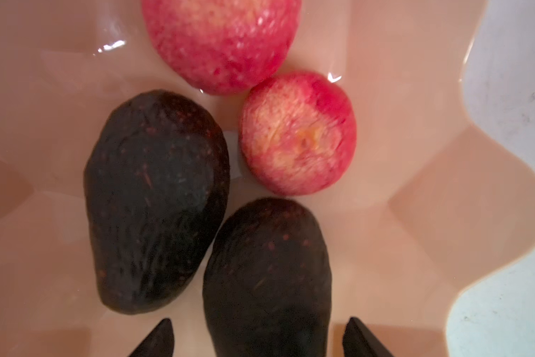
how should u move the fingers to reach the peach fruit bowl at (x=430, y=211) (side, height, depth)
Answer:
Right 0.087 metres, up 0.031 metres, forward 0.039 metres
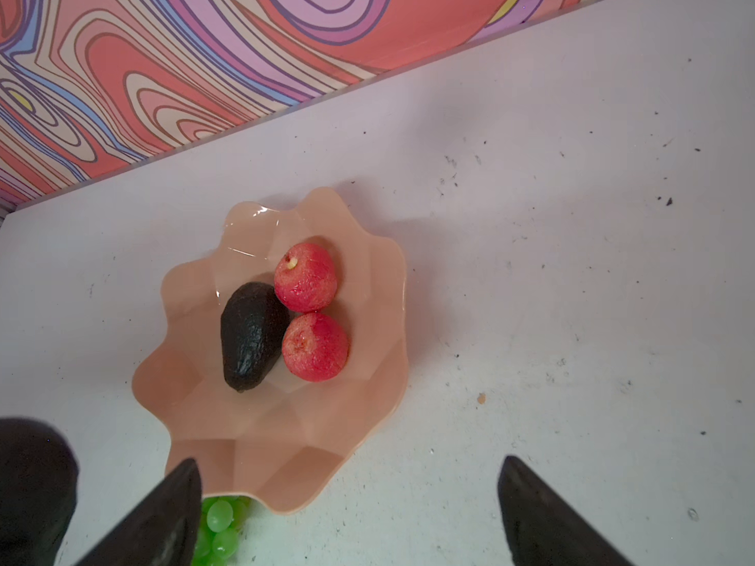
how should u move the fingers to reach the green grapes (side, height, depth)
Answer:
Left 0.090 metres, down 0.176 metres, forward 0.086 metres
